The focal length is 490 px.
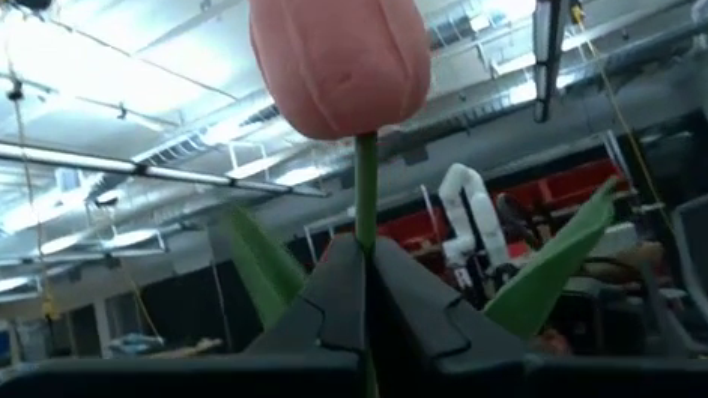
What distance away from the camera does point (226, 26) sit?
335.0 cm

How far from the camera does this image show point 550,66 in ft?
11.78

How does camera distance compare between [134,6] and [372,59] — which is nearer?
[372,59]

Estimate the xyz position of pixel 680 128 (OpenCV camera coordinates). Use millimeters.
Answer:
(2846, -622, 4335)

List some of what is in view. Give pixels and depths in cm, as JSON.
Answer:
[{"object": "pink tulip", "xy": [335, 23], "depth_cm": 9.0}]

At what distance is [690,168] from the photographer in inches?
165.17

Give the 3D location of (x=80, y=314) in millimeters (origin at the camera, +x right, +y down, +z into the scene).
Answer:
(-2618, 1106, 4551)

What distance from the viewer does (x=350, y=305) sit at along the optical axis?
7.2 centimetres

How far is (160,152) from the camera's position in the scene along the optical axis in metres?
4.30

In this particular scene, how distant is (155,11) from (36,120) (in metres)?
1.48

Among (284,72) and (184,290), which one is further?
(184,290)

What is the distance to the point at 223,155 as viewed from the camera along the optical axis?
15.457ft

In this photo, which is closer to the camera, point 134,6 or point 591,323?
point 591,323

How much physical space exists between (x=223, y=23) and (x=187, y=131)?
127.8 centimetres

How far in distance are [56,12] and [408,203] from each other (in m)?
2.77

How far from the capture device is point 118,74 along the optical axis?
11.319ft

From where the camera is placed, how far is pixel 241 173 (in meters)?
4.78

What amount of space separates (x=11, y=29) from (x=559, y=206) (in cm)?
387.7
